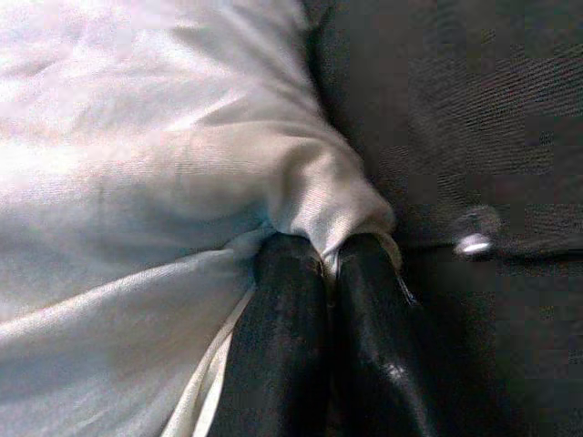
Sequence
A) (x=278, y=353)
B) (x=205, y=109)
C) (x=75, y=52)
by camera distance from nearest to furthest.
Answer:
(x=278, y=353) < (x=205, y=109) < (x=75, y=52)

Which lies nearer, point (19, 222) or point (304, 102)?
point (19, 222)

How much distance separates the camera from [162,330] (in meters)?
0.083

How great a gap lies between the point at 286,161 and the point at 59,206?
48mm

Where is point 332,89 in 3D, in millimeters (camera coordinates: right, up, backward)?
(18, 55, -162)

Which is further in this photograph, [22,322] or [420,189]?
[420,189]

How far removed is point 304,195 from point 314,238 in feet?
0.033

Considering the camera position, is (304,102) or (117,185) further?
(304,102)

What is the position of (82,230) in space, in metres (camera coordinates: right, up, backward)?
(-0.043, -0.003, -0.077)

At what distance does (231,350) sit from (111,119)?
0.068 m

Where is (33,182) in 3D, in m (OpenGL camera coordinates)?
(-0.053, 0.007, -0.076)

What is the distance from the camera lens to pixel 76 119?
93 mm

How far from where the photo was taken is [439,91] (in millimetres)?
106

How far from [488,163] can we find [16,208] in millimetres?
109

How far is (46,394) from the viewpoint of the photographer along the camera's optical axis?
0.077 m

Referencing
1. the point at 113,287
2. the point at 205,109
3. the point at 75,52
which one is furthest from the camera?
the point at 75,52

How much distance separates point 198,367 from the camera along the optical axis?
8.3 centimetres

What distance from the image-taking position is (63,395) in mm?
78

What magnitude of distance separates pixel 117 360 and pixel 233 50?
0.105 m

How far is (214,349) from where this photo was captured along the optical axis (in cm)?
8.3

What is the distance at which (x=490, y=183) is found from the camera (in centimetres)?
9.6

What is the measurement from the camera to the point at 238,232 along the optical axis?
86mm
